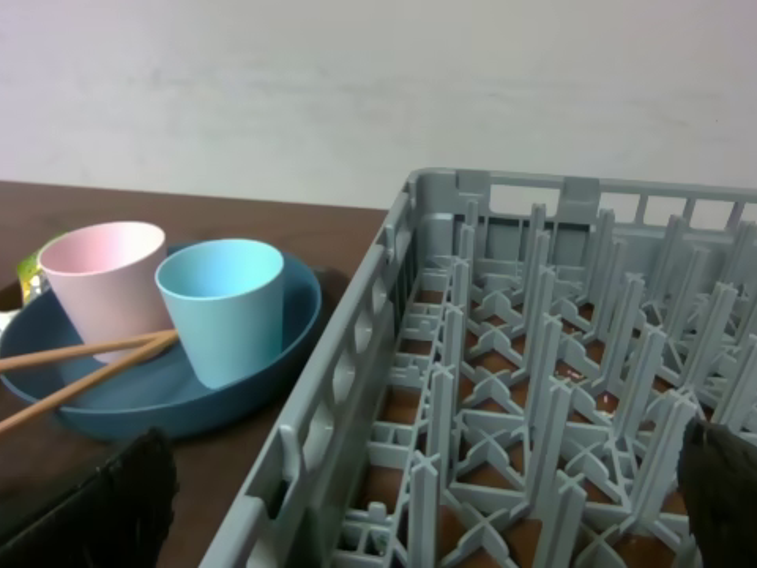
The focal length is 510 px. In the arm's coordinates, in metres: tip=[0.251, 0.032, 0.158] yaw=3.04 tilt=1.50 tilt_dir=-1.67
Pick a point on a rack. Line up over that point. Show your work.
Rack: at (343, 411)
Going straight down, the gripper lands: below the image
Offset right in the image ≈ -0.037 m
Offset up in the image ≈ 0.120 m
Image right, in the arm's axes = (cos(yaw), sin(yaw)) = (cos(3.04), sin(3.04)) = (-0.995, 0.101)
Image up, in the arm's axes = (-sin(yaw), cos(yaw)) = (-0.101, -0.995)
Move = offset right × image right + offset up × image up = -0.037 × (-0.995, 0.101) + 0.120 × (-0.101, -0.995) = (0.025, -0.123) m
New position = tip + move = (0.251, 0.032) + (0.025, -0.123) = (0.276, -0.091) m
Length of the move = √(0.025² + (-0.123)²) = 0.126 m
Lined up before the move (within 0.02 m)? 0.126 ≥ 0.02, so no
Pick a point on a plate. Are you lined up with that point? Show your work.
Plate: at (256, 387)
Going straight down, the gripper lands: below the image
Offset right in the image ≈ -0.096 m
Offset up in the image ≈ 0.167 m
Image right, in the arm's axes = (cos(yaw), sin(yaw)) = (cos(3.04), sin(3.04)) = (-0.995, 0.101)
Image up, in the arm's axes = (-sin(yaw), cos(yaw)) = (-0.101, -0.995)
Move = offset right × image right + offset up × image up = -0.096 × (-0.995, 0.101) + 0.167 × (-0.101, -0.995) = (0.079, -0.176) m
New position = tip + move = (0.251, 0.032) + (0.079, -0.176) = (0.330, -0.144) m
Length of the move = √(0.079² + (-0.176)²) = 0.193 m
Lined up (within 0.02 m)? 0.193 ≥ 0.02, so no
